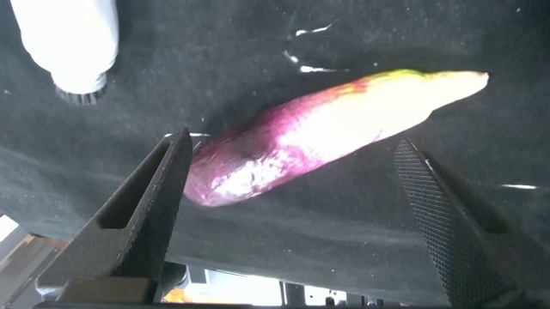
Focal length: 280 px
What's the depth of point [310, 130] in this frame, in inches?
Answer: 5.0 in.
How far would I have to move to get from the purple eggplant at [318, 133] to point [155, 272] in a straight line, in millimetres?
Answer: 84 mm.
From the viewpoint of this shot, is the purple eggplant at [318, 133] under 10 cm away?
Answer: No.
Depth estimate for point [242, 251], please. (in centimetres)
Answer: 30.2 cm.
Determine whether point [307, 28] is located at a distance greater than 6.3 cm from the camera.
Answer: Yes.
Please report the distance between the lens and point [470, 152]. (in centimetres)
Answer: 14.3 cm.
